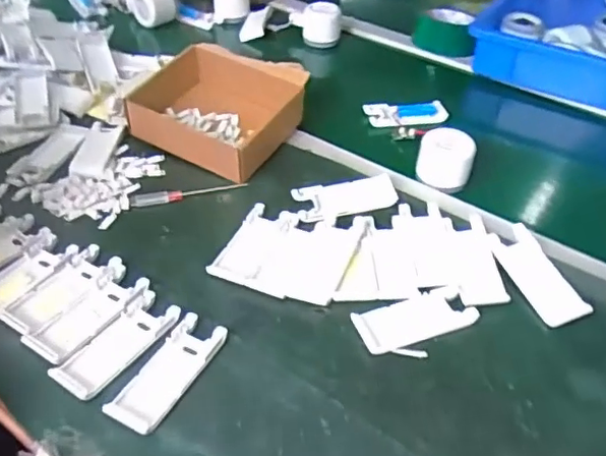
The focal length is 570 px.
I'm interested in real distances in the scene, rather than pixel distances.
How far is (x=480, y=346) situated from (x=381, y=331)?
0.270ft

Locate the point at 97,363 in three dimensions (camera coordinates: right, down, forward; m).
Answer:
(-0.162, 0.107, 0.451)

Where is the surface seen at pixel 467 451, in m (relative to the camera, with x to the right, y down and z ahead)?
(0.117, 0.160, 0.411)

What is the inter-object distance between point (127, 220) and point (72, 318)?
0.13 m

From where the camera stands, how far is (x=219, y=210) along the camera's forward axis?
60.1 cm

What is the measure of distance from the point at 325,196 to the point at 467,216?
0.478 feet

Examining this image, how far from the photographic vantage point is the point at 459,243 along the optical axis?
0.56 meters

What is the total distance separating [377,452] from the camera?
1.348 ft

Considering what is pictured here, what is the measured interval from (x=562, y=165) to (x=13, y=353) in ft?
2.51

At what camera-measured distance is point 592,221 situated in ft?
2.79

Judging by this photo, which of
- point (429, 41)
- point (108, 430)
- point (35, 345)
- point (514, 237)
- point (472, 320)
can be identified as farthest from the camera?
point (429, 41)

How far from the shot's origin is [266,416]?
1.401 feet

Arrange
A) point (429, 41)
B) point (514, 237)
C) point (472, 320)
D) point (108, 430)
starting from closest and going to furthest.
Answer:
point (108, 430) → point (472, 320) → point (514, 237) → point (429, 41)

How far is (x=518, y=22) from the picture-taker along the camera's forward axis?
845 mm

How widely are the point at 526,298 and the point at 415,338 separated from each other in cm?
11.3

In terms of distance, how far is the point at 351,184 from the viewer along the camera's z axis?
616 millimetres

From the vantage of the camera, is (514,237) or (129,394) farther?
(514,237)

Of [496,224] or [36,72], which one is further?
[36,72]

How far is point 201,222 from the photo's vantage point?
1.924 feet

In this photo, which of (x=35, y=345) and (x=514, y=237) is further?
(x=514, y=237)

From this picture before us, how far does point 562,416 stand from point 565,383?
3.2 centimetres

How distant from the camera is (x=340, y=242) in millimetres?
549

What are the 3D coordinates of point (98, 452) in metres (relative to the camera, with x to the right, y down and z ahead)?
(-0.142, 0.156, 0.398)
